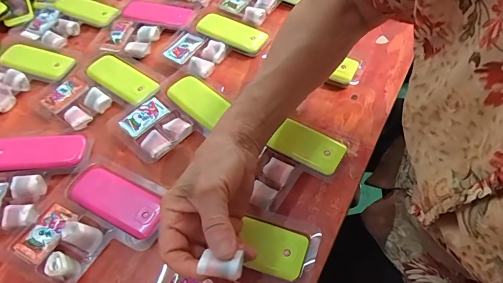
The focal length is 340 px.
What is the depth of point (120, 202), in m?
0.341
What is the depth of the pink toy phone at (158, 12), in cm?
50.6
